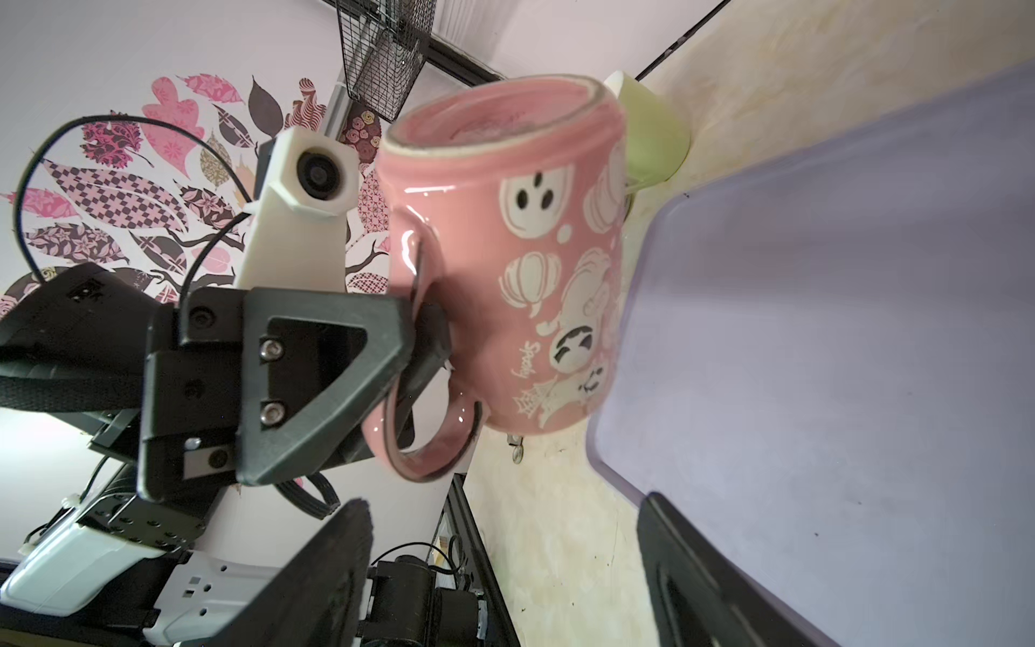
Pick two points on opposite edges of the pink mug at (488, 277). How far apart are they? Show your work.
Physical size ≈ 7.4 cm
Edge pixels: (389, 273), (620, 284)
Size in pixels = sqrt((620 - 389)^2 + (284 - 273)^2) = 231 px
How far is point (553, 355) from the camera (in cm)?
12.2
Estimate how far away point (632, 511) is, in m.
0.306
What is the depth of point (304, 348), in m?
0.143
